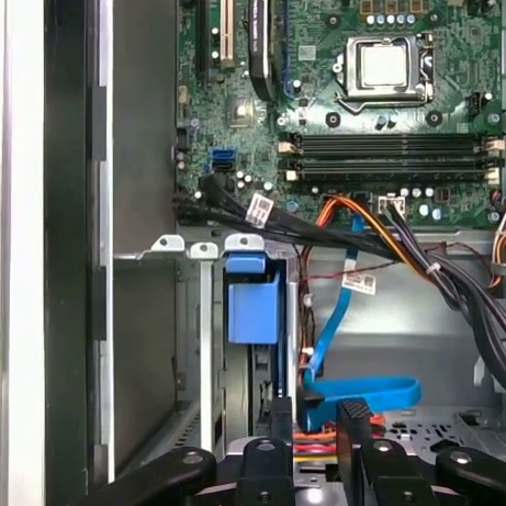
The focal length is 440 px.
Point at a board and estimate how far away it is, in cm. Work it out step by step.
Location: (221, 113)
Edges: (177, 104), (501, 104)
Apparent size = 501 - 177 = 324 px
Real size ≈ 24.7 cm
Distance from the camera = focal length · real size / apparent size = 440 · 24.7 / 324 = 33.5 cm
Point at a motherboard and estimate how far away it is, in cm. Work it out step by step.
Location: (358, 90)
Edges: (176, 102), (502, 105)
Apparent size = √((502 - 176)² + (105 - 102)²) = 326 px
Real size ≈ 24.7 cm
Distance from the camera = focal length · real size / apparent size = 440 · 24.7 / 326 = 33.3 cm
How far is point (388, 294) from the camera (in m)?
0.348
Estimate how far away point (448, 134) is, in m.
0.319
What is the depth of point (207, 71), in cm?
33.6
